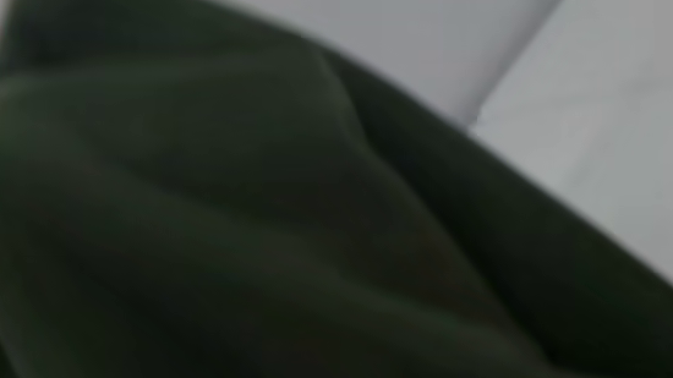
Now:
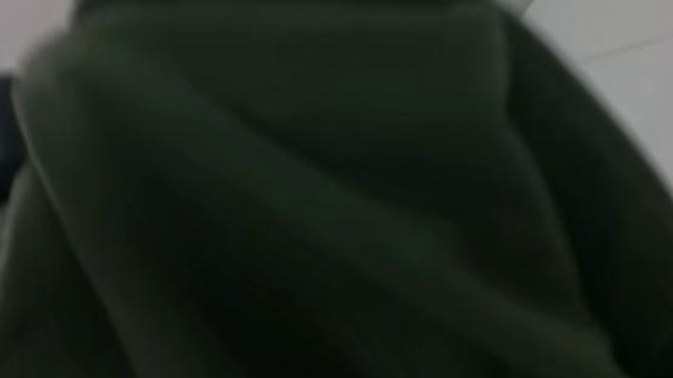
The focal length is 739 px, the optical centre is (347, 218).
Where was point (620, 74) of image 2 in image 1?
[617, 128]
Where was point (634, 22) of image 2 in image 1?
[630, 76]
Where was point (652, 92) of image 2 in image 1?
[648, 149]
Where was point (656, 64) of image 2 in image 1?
[651, 120]
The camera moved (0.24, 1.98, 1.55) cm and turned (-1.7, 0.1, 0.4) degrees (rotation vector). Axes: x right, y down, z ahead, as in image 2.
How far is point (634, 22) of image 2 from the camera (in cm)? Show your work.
In image 1: (630, 76)
Lens distortion: small
Without the rotation = (630, 76) rotated by (1.7, -0.1, -0.4) degrees = (629, 51)
Disparity in y = 51 − 22 = 29 px
Pixels from centre = 51 − 218 = -167 px
Depth = (focal length × move down − pixels from centre × move ahead) / disparity = (739 × 1.98 − (-167) × 1.55) / 29 = (1463.22 − (-258.85)) / 29 = 1722.07 / 29 = 59.4 cm
